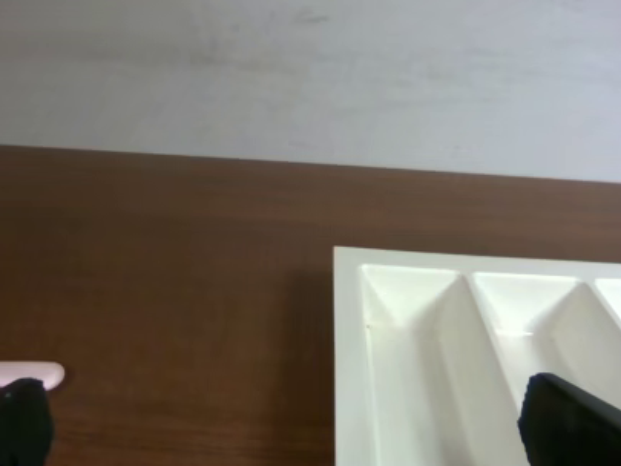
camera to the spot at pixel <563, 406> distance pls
8 cm
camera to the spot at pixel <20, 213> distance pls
48 cm
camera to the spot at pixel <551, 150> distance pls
60 cm
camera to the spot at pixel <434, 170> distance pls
62 cm
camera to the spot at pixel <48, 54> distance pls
56 cm
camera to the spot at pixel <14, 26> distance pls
55 cm
